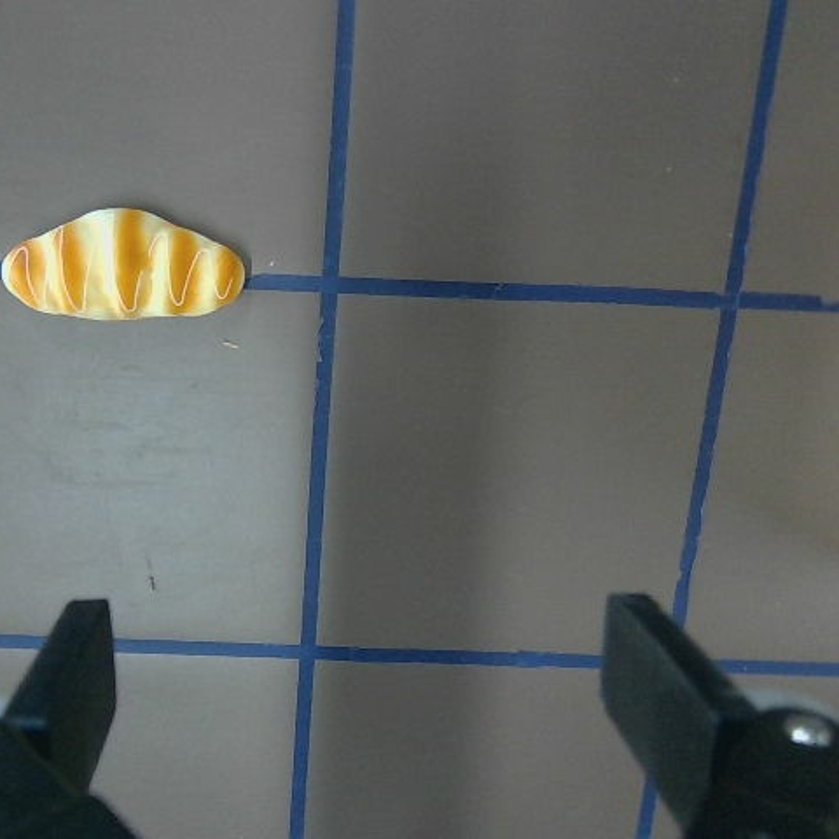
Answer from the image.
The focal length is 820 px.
How far from the camera would you say the toy bread roll at (124,263) is, in inches? Answer in JSON.
Answer:
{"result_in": 17.3}
left or right of the jaws: the toy bread roll at (124,263)
Answer in JSON.
Answer:
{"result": "left"}
In the wrist cam view, is the toy bread roll at (124,263) up or down from where the gripper points, and by how much, in inches? Answer in JSON. Positive means up.
Answer:
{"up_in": 2.4}
